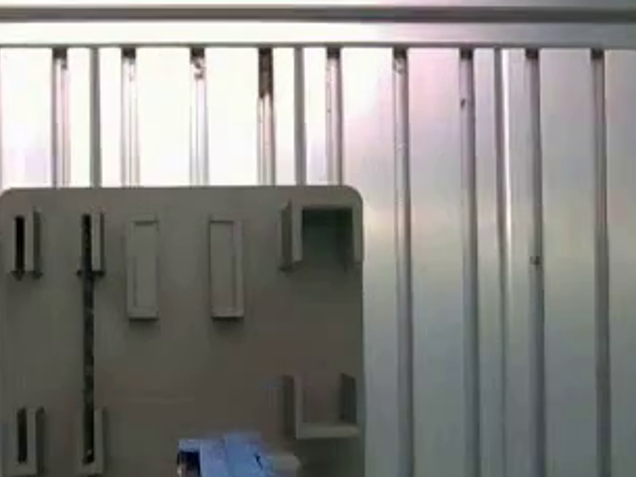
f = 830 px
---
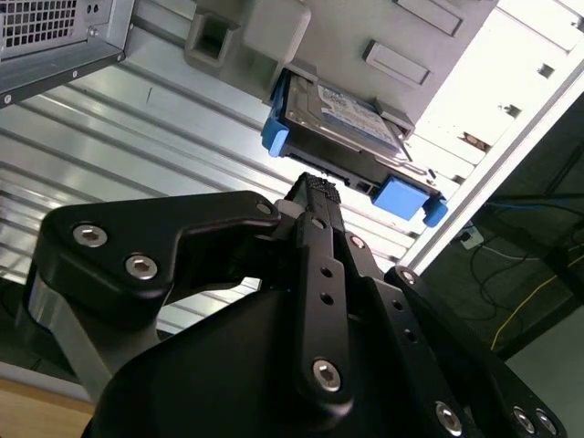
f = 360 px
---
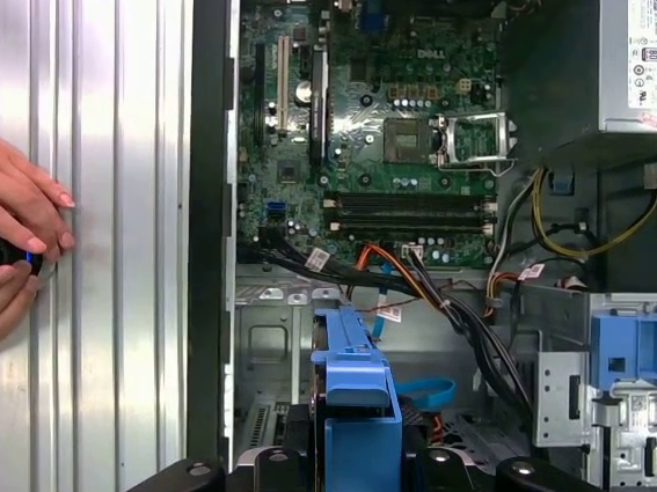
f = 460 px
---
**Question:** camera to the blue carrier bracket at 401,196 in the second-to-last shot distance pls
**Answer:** ~21.0 cm

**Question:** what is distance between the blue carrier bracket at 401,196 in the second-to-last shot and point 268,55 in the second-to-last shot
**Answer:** ~10.7 cm

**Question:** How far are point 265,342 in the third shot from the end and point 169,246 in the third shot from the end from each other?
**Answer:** ~7.7 cm

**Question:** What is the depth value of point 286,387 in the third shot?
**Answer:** ~43.9 cm

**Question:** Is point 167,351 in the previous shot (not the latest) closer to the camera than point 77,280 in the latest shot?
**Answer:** Yes

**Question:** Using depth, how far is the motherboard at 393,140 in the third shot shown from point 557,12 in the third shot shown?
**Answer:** ~16.1 cm

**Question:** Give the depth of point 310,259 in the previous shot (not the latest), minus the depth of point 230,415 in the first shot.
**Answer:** -36.8 cm

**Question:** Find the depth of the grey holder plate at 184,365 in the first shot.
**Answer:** ~46.2 cm

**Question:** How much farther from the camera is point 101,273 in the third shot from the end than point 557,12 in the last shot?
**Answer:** 9.6 cm

